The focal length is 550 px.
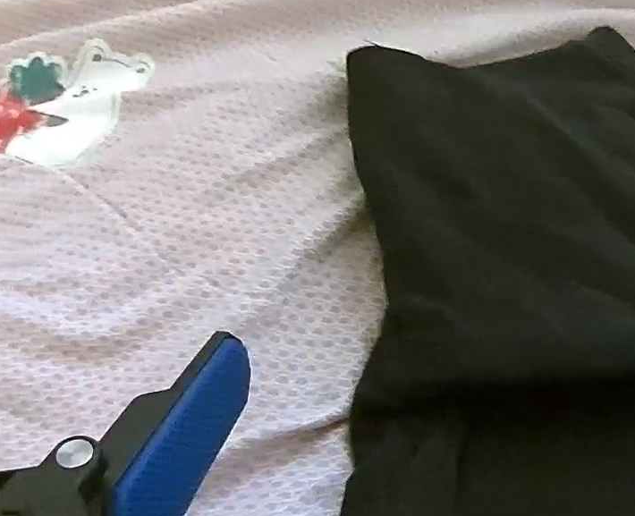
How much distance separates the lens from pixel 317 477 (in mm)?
147

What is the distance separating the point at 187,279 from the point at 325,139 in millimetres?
87

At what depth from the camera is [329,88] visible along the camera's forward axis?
0.825ft

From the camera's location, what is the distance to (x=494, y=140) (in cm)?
19.7

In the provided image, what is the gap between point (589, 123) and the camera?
0.214 m

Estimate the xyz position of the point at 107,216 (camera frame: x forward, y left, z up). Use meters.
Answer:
(0.210, 0.085, 0.014)

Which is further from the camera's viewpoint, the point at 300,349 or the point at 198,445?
the point at 300,349

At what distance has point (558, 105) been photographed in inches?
8.83

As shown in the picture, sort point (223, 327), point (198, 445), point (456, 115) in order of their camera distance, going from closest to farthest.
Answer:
point (198, 445), point (223, 327), point (456, 115)

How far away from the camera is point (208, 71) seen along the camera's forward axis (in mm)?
259

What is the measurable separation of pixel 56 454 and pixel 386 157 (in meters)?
0.158

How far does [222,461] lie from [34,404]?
0.070m

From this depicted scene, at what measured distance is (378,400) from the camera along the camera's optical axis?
0.511ft

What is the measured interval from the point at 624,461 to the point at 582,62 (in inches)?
8.10

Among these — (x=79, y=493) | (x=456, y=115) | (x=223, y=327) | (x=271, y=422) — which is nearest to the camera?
(x=79, y=493)

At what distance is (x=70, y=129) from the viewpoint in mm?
241

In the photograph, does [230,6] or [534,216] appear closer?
[534,216]

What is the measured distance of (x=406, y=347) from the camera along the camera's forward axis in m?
0.159

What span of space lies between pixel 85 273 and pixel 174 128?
8.0 cm

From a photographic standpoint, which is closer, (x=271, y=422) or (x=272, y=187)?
(x=271, y=422)

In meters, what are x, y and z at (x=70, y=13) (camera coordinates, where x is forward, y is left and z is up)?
(0.286, 0.158, 0.136)

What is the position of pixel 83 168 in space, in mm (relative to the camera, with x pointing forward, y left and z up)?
(226, 105, 35)

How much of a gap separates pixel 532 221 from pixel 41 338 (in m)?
0.175
